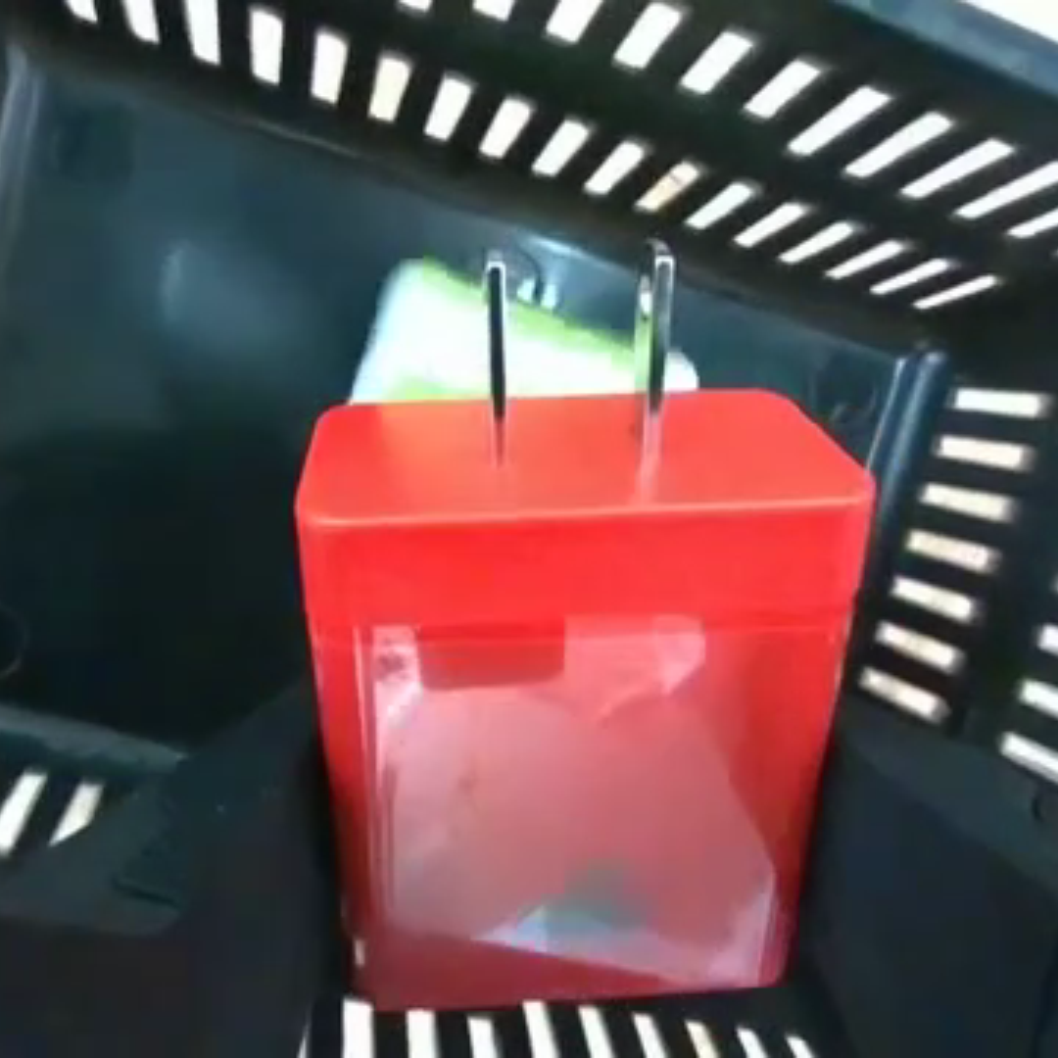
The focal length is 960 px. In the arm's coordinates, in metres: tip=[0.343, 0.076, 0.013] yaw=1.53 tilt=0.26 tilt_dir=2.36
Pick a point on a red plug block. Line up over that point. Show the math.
Red plug block: at (580, 692)
Where the gripper would land: (566, 704)
Offset right in the image: about -0.007 m
Offset up in the image: about 0.012 m
Image right, in the arm's axes = (cos(yaw), sin(yaw)) = (cos(1.53), sin(1.53)) = (0.041, 0.999)
Image up, in the arm's axes = (-sin(yaw), cos(yaw)) = (-0.999, 0.041)
Move = offset right * image right + offset up * image up = -0.007 * (0.041, 0.999) + 0.012 * (-0.999, 0.041) = (-0.012, -0.007) m
New position = tip + move = (0.343, 0.076) + (-0.012, -0.007) = (0.331, 0.069) m
Distance to move = sqrt((-0.012)^2 + (-0.007)^2) = 0.014 m
Lined up to begin with (within 0.02 m)? 0.014 < 0.02, so yes
